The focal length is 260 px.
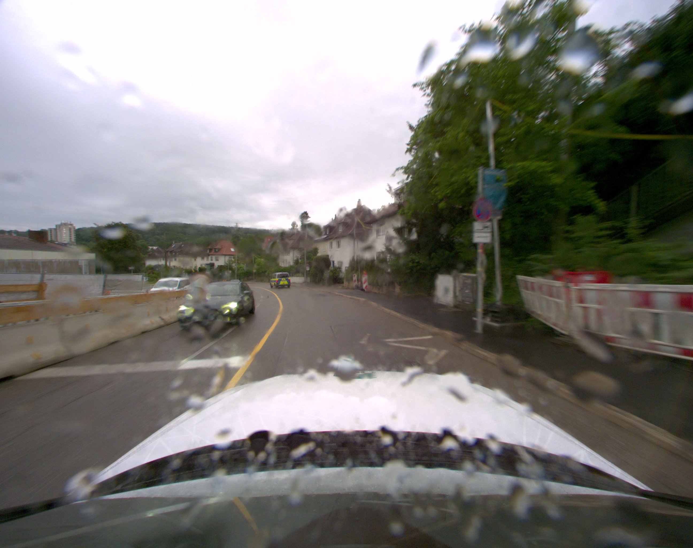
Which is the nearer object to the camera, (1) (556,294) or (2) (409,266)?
(1) (556,294)

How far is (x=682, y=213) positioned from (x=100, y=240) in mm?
78926

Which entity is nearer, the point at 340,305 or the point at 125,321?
the point at 125,321

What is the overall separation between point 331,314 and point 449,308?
480cm

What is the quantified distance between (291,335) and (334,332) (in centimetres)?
124

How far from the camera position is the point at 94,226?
182 ft

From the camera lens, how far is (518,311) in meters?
6.49

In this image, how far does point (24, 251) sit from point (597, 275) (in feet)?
132

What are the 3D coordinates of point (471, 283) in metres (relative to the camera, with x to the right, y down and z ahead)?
(4.16, 0.38, 8.98)

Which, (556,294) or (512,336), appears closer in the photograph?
(556,294)

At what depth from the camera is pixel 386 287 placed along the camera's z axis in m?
16.9

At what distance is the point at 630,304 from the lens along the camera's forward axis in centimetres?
392

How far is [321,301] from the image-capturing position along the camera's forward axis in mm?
16399

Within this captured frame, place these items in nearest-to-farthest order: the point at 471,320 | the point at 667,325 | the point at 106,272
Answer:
the point at 667,325
the point at 471,320
the point at 106,272

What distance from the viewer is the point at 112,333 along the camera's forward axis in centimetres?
657

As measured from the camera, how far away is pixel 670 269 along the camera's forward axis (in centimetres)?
431

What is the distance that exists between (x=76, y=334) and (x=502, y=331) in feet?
31.4

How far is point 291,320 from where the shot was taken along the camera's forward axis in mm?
9912

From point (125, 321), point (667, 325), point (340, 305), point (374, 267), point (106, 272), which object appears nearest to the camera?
point (667, 325)

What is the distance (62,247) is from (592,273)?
182 feet

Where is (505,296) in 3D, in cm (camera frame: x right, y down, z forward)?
(481, 75, 810)

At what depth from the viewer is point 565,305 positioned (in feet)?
15.6

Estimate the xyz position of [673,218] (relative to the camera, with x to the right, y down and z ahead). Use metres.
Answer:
(7.24, -1.20, 5.84)
